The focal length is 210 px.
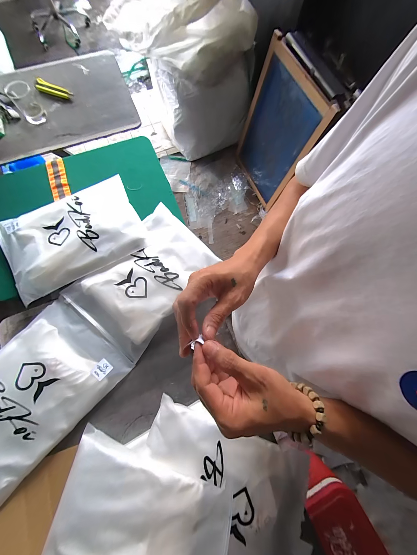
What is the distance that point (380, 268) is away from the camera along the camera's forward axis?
0.183 m

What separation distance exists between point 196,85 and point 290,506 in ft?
5.954

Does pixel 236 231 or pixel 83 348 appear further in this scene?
pixel 236 231

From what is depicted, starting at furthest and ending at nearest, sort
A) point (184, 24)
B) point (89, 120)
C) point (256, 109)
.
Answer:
point (256, 109) > point (184, 24) > point (89, 120)

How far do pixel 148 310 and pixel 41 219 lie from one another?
40.2 cm

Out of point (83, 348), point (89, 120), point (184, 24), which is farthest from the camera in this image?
point (184, 24)

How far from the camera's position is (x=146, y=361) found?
0.521m

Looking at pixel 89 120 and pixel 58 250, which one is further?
pixel 89 120

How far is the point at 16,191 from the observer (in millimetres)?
621

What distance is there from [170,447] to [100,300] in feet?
1.221

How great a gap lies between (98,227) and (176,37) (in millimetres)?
1141

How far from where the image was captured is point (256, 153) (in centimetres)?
148.9

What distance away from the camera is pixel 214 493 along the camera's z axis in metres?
0.381

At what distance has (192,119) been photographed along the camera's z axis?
134.8 centimetres

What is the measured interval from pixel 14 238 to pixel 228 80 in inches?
56.29

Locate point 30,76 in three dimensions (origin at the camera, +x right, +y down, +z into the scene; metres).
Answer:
(-0.627, -0.711, 0.729)

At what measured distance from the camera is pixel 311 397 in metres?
0.228

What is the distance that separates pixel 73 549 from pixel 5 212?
0.803 m

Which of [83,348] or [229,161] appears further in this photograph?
[229,161]

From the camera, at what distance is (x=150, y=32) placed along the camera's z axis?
1.048m

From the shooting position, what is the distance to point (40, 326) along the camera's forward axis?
0.510 m

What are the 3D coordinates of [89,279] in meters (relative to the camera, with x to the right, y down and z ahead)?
(-0.313, 0.005, 0.544)

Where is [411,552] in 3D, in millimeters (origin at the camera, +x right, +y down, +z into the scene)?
(995, 1349, 1012)
